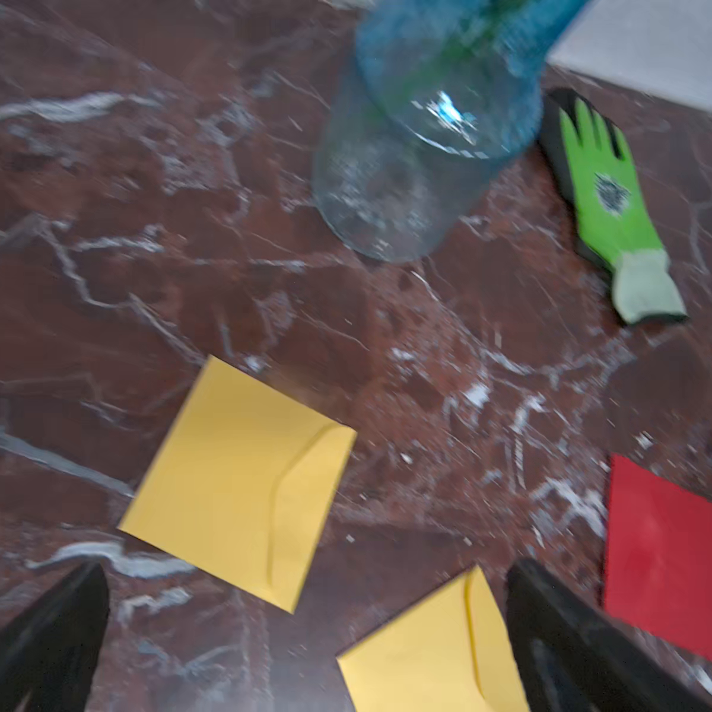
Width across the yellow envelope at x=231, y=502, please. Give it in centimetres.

11.0 cm

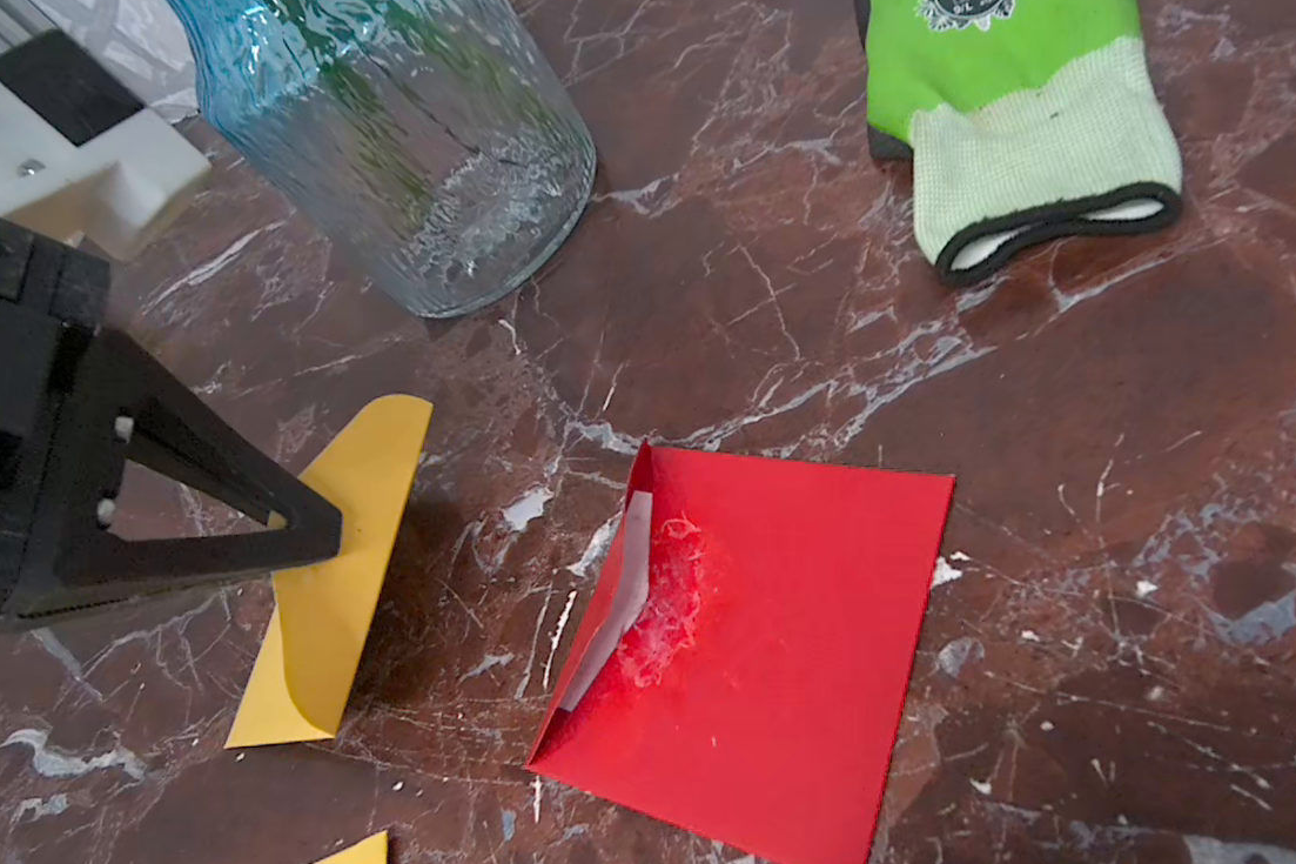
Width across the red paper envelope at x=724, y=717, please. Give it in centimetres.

9.9 cm

